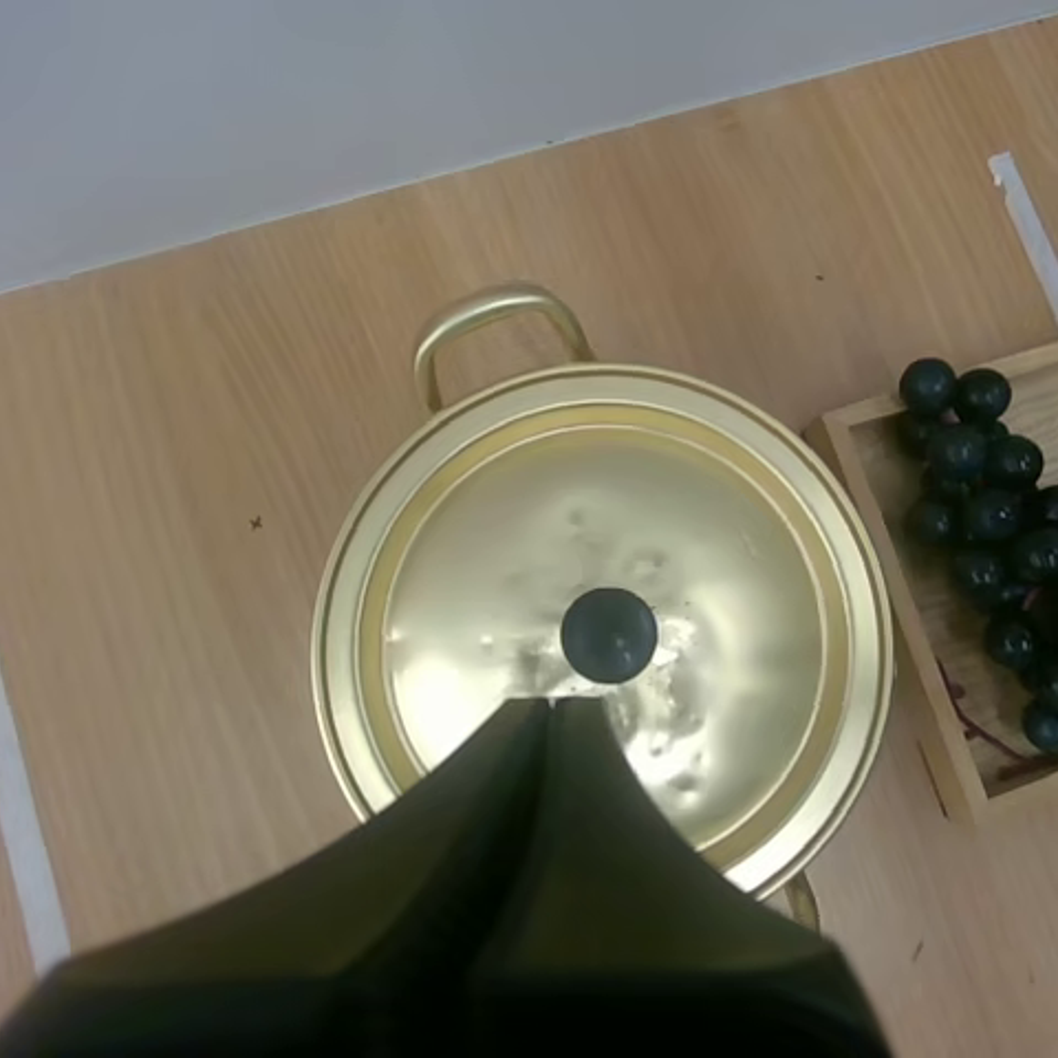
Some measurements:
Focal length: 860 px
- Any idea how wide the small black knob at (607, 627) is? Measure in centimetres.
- Around 2.6 centimetres
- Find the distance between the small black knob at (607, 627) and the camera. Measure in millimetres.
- Around 230 millimetres
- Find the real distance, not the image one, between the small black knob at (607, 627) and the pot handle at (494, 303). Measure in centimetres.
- Around 10.0 centimetres
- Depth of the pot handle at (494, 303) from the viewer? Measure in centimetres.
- Around 25.0 centimetres
